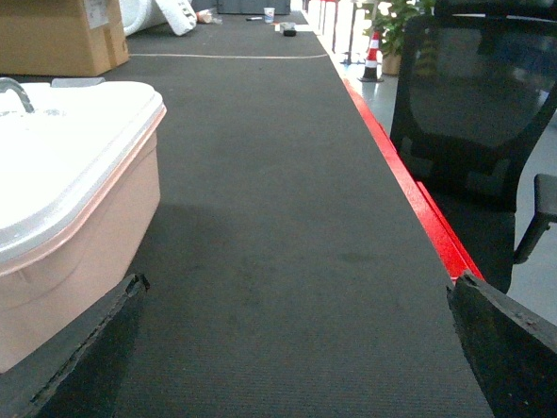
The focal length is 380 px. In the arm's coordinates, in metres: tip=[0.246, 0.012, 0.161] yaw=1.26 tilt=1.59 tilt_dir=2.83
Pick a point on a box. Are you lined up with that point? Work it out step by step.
Box: at (58, 259)
Spot straight below the gripper: below the image
Gap right in the image ≈ -0.145 m
Gap up in the image ≈ 0.122 m
Image right, in the arm's axes = (cos(yaw), sin(yaw)) = (cos(1.26), sin(1.26)) = (0.306, 0.952)
Image up, in the arm's axes = (-sin(yaw), cos(yaw)) = (-0.952, 0.306)
Move = gap right × image right + gap up × image up = -0.145 × (0.306, 0.952) + 0.122 × (-0.952, 0.306) = (-0.161, -0.101) m
New position = tip + move = (0.246, 0.012) + (-0.161, -0.101) = (0.085, -0.089) m
Length of the move = √((-0.161)² + (-0.101)²) = 0.190 m
Lined up (within 0.02 m)? 0.190 ≥ 0.02, so no
